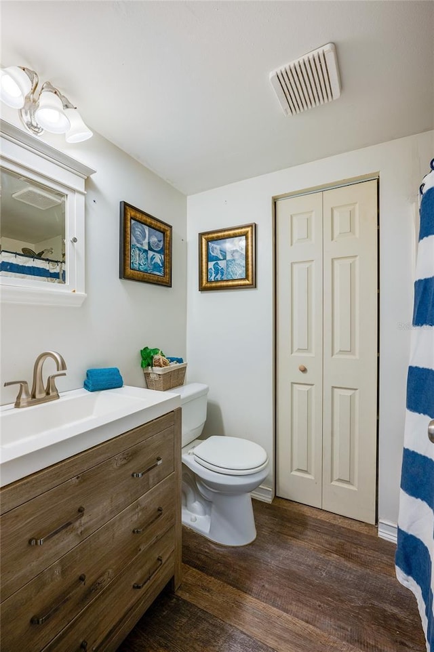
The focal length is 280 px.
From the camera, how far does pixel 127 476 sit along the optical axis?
0.99 m

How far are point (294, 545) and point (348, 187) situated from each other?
211cm

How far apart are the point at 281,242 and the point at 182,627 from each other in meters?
2.04

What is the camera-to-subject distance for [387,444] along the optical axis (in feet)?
5.22

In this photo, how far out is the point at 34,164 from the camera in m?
1.18

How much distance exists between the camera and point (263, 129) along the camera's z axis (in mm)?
1483

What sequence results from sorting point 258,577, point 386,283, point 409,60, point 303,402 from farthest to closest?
point 303,402 → point 386,283 → point 258,577 → point 409,60

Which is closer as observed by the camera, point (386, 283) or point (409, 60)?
point (409, 60)

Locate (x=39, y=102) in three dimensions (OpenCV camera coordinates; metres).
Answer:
(-0.73, -0.92, 1.14)

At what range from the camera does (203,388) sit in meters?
1.87

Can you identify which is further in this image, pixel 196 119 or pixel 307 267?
pixel 307 267

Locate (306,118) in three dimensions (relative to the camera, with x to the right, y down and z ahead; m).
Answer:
(0.45, -1.05, 1.40)

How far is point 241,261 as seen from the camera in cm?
200

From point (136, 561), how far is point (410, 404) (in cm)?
117

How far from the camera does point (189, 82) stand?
1.20m

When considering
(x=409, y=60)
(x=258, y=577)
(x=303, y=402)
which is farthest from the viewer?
(x=303, y=402)

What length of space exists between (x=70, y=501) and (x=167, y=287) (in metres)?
1.44

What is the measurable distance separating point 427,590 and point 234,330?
4.98 ft

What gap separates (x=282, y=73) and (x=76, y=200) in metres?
1.07

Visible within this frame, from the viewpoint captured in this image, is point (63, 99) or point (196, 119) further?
point (196, 119)

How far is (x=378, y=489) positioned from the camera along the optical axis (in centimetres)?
164

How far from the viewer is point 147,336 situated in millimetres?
1840

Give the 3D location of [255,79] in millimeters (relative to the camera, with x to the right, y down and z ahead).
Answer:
(166, -1049, 1182)
